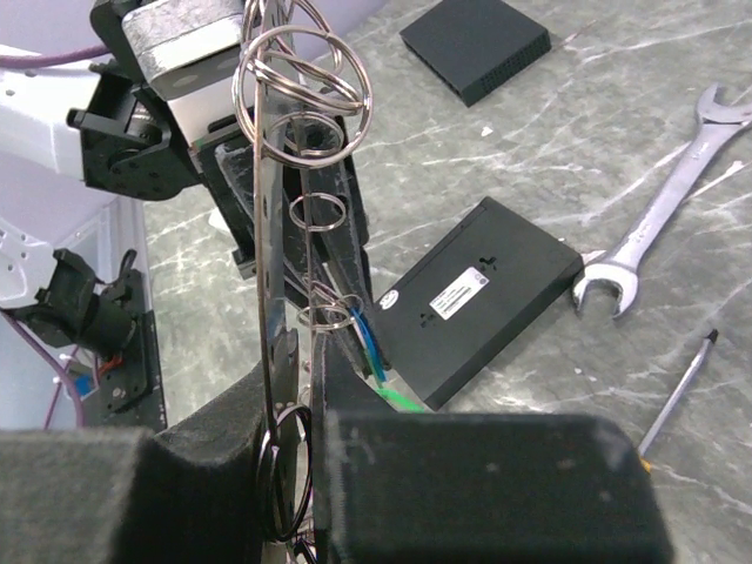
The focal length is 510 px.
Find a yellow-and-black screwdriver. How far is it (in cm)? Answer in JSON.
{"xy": [713, 335], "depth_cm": 32.2}
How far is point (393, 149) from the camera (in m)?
0.559
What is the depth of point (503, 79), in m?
0.521
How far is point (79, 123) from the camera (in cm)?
30.0
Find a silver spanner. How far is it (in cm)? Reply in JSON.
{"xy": [724, 120], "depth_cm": 38.2}
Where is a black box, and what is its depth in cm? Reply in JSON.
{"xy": [484, 282], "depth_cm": 39.8}
